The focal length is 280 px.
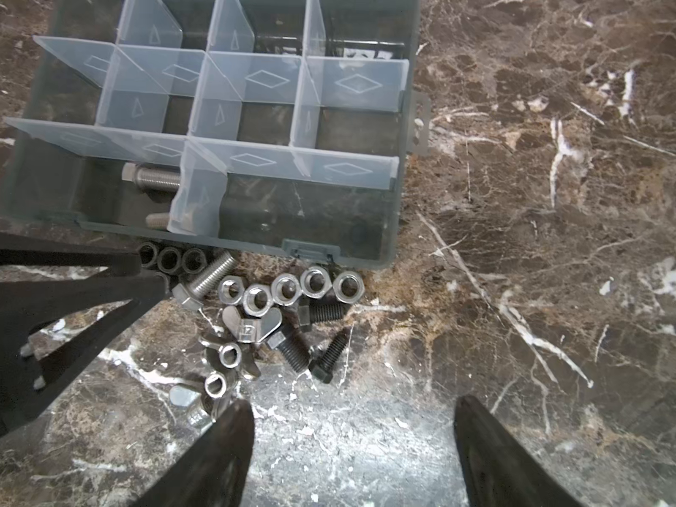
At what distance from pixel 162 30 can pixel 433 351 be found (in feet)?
1.131

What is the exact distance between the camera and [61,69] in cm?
25.5

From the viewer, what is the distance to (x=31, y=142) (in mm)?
243

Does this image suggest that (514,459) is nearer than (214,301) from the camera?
Yes

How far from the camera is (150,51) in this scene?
0.220 metres

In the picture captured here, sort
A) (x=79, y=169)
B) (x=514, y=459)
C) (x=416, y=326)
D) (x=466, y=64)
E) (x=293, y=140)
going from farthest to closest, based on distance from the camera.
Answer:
(x=79, y=169) > (x=466, y=64) > (x=416, y=326) > (x=293, y=140) > (x=514, y=459)

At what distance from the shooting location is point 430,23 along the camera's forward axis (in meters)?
0.251

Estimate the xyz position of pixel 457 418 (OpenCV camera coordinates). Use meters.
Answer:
(0.040, 0.051, 0.092)

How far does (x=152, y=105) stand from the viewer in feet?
0.854

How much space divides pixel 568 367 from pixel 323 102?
0.904 ft

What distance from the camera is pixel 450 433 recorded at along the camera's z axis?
8.14 inches

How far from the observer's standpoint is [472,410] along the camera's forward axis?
0.082 meters

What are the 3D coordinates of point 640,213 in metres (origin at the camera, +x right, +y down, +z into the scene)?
(0.234, -0.029, 0.205)

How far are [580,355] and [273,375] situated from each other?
23.3 centimetres

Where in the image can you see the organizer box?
(362,257)

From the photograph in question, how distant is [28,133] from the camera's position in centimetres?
24.0

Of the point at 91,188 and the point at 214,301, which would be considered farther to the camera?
the point at 91,188

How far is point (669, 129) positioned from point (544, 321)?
17.7 cm
